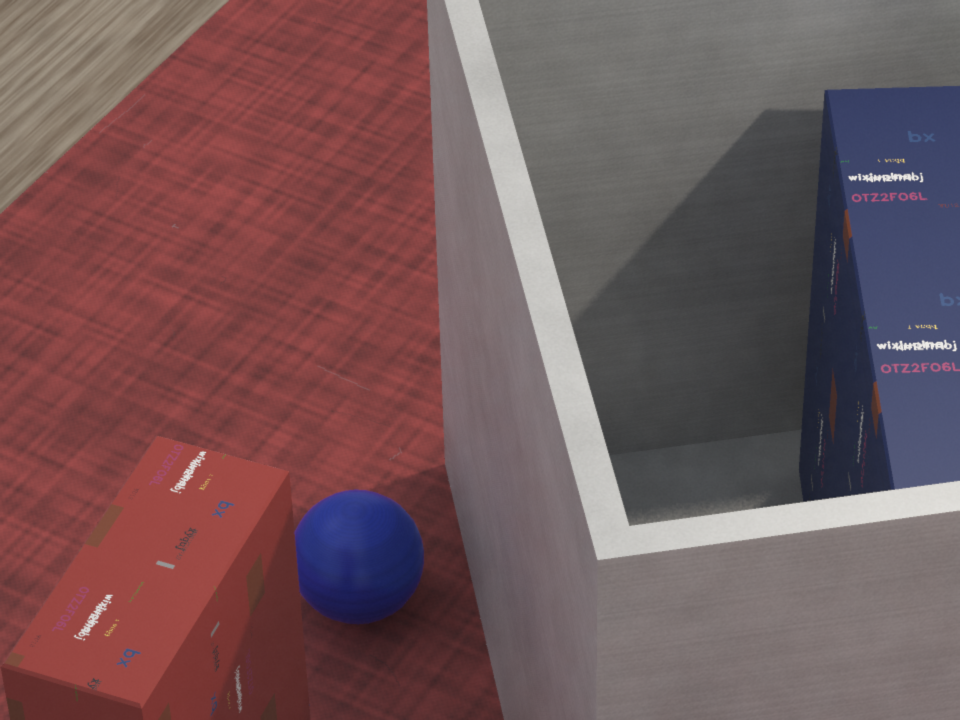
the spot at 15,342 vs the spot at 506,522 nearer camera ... The spot at 506,522
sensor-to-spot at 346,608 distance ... 0.991 m
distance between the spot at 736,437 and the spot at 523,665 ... 0.186 m
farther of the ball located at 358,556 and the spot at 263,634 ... The ball located at 358,556
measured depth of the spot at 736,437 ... 1.068 m
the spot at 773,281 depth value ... 1.023 m
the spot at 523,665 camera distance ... 0.909 m
